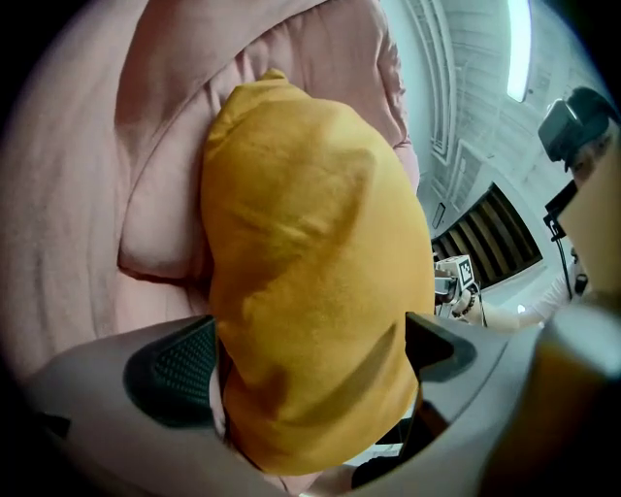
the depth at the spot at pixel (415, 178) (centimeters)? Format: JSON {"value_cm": 35.7}
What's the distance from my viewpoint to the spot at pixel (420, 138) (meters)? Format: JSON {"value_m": 1.893}
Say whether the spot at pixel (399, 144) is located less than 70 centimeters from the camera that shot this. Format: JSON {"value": true}
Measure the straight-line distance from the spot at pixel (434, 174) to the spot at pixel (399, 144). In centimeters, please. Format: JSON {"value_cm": 378.2}
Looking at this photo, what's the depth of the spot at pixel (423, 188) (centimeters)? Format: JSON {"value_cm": 304.8}
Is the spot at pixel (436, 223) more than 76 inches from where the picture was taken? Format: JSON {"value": true}
